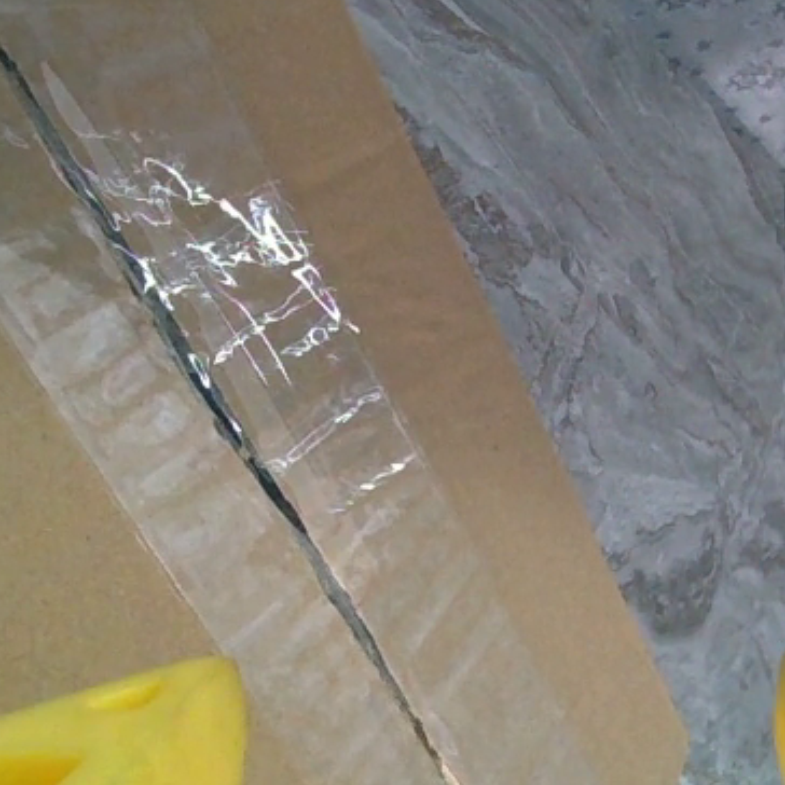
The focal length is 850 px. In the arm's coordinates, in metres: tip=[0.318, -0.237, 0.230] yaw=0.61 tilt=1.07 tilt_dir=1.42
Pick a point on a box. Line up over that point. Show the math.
Box: at (83, 72)
Spot straight below the gripper: (251, 672)
Offset right in the image ~ -0.034 m
Offset up in the image ~ 0.080 m
Image right, in the arm's axes = (cos(yaw), sin(yaw)) = (cos(0.61), sin(0.61)) = (0.820, 0.573)
Image up, in the arm's axes = (-sin(yaw), cos(yaw)) = (-0.573, 0.820)
Move = offset right * image right + offset up * image up = -0.034 * (0.820, 0.573) + 0.080 * (-0.573, 0.820) = (-0.074, 0.046) m
Goal = tip + move = (0.318, -0.237) + (-0.074, 0.046) = (0.244, -0.191) m
Distance to move = sqrt((-0.074)**2 + 0.046**2) = 0.087 m
Lined up before moving (within 0.02 m)? 0.087 >= 0.02, so no
